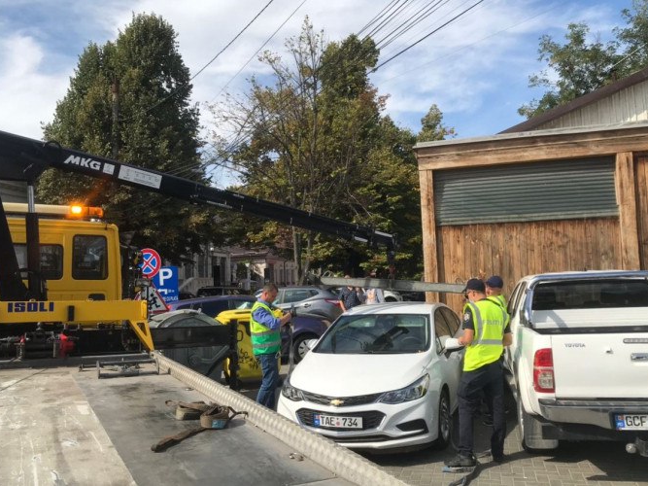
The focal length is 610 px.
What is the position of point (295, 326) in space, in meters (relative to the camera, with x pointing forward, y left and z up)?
(12.78, 0.59, -1.75)

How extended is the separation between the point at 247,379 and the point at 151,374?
15.1 ft

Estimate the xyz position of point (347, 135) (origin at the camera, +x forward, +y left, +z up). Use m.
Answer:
(24.62, -0.94, 4.36)

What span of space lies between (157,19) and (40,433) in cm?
3109

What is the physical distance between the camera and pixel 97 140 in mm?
26911

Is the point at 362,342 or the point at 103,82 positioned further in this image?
the point at 103,82

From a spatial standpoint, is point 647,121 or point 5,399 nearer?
point 5,399

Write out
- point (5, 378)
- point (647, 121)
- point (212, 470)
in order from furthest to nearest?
point (647, 121), point (5, 378), point (212, 470)

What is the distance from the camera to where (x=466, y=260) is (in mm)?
10813

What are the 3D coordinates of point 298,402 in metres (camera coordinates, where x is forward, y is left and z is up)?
(6.23, 0.26, -1.64)

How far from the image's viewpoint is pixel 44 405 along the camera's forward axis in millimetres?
4238

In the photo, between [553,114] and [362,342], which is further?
[553,114]

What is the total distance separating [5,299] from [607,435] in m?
6.08

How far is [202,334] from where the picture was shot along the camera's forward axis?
22.2 feet

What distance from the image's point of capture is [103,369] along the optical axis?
18.0 feet

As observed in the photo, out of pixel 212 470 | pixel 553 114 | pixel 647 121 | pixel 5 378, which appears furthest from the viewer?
pixel 553 114

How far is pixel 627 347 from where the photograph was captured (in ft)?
16.8

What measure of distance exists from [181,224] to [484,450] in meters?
23.3

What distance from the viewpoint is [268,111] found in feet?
75.8

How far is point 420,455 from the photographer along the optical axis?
6.31 meters

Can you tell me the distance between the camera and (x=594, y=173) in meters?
10.3

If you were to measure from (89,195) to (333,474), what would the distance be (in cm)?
2568

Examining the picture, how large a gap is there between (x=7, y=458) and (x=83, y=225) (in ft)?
14.6
